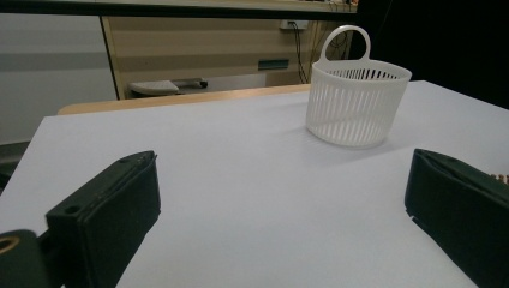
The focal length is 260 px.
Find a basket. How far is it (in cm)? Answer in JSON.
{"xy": [358, 87], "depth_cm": 30.2}
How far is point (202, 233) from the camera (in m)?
0.216
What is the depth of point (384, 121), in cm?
34.1
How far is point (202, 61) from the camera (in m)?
1.475
